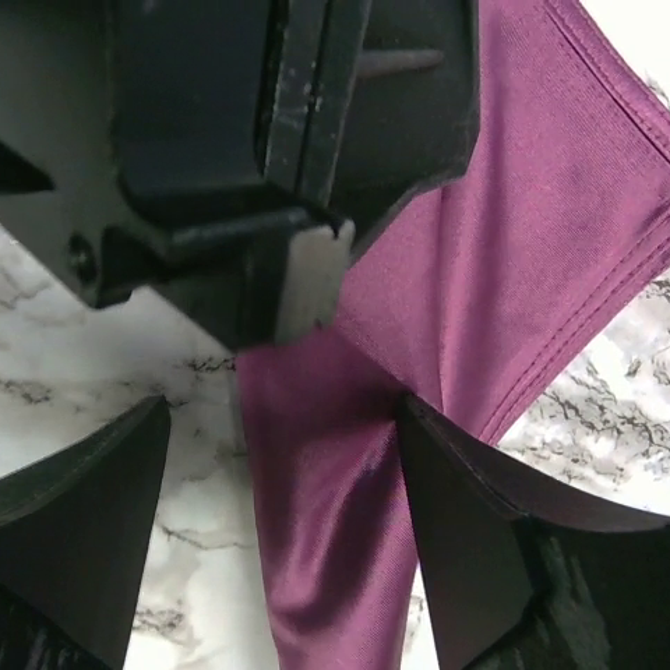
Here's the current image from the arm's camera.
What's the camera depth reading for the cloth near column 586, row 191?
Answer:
0.153 m
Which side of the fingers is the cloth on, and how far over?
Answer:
0.086 m right
